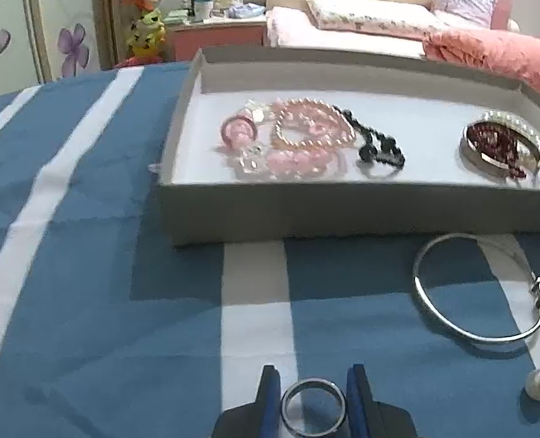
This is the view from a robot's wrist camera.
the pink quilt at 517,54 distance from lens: 102.1cm
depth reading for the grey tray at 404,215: 17.5cm
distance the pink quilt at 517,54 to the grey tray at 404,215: 126.2cm
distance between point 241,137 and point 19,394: 18.1cm
